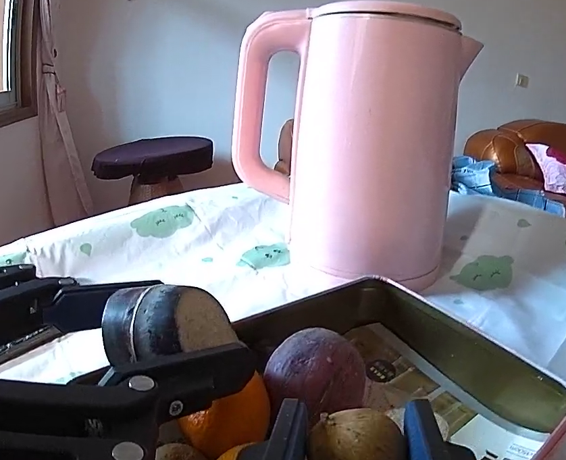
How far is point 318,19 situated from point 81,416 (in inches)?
11.84

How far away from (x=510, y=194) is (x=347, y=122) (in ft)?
4.50

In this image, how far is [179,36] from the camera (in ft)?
7.02

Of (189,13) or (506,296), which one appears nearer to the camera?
(506,296)

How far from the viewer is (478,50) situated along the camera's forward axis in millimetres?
290

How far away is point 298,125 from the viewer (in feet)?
1.11

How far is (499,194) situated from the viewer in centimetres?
128.6

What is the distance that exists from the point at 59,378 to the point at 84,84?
2.38 m

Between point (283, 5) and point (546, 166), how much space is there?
1.77 m

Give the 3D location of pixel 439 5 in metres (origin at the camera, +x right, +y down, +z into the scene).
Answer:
(0.892, -1.460, 2.210)

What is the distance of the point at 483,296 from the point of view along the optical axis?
312 millimetres

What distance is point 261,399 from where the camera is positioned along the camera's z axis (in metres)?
0.17

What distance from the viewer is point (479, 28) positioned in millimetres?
2275

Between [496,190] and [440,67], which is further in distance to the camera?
[496,190]

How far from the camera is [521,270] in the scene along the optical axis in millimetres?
329

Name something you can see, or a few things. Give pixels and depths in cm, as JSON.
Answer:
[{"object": "pink-rimmed metal tray", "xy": [509, 367], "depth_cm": 17.9}, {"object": "tall pink kettle", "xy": [367, 136], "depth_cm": 29.0}, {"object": "round brown-green fruit", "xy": [358, 450], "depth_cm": 9.4}, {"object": "purple passion fruit", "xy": [317, 370], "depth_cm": 17.3}]

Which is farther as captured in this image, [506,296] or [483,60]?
[483,60]

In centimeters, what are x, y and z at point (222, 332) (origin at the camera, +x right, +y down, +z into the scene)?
(-2.3, 3.7, 14.9)
